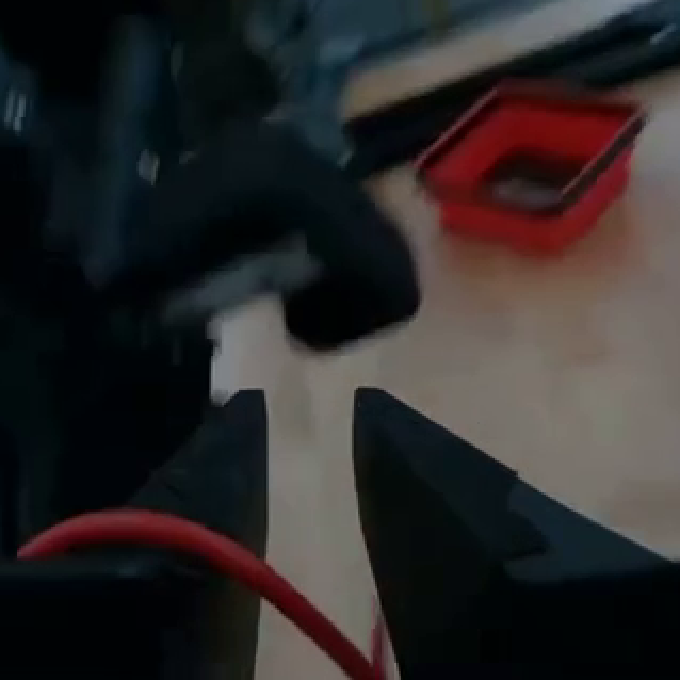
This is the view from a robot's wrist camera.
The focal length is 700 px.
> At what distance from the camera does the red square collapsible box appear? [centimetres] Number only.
50.2
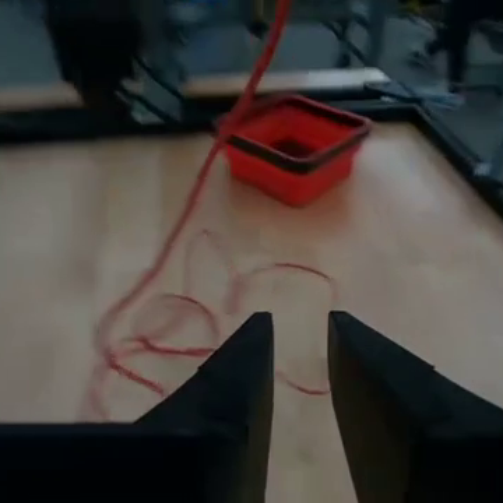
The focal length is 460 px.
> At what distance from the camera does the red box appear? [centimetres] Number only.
48.7
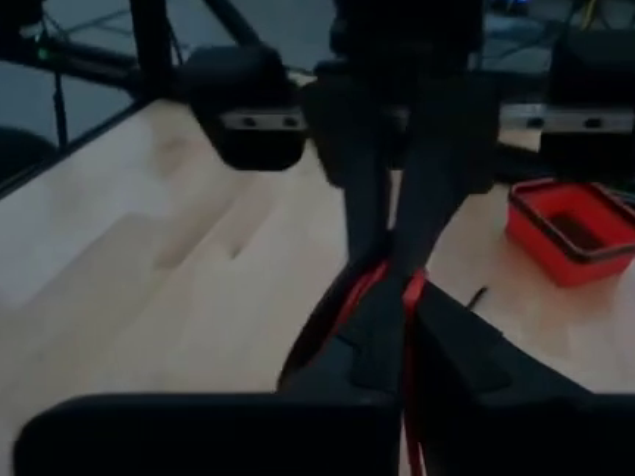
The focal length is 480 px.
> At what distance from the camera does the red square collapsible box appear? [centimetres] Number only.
44.0
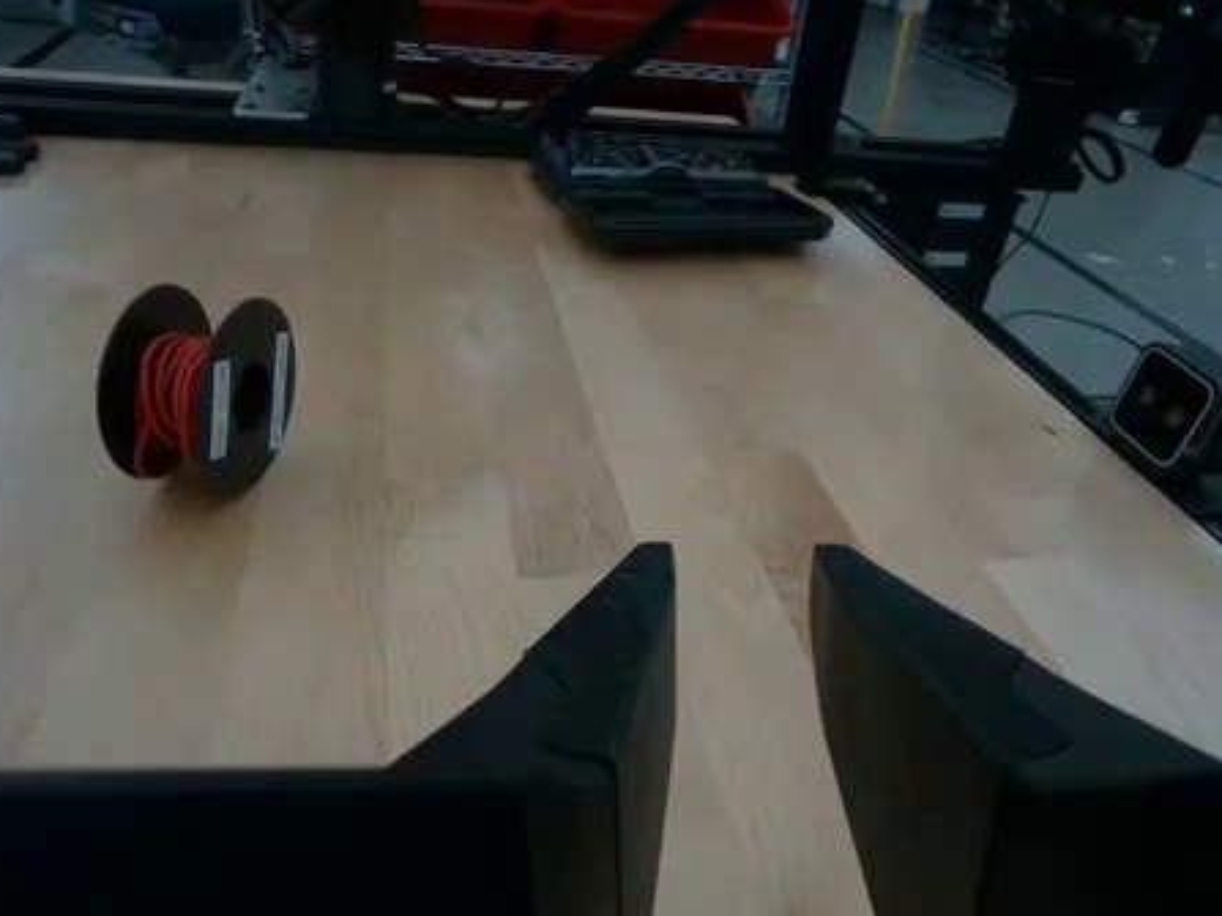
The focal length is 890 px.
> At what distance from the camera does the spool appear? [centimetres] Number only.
29.7
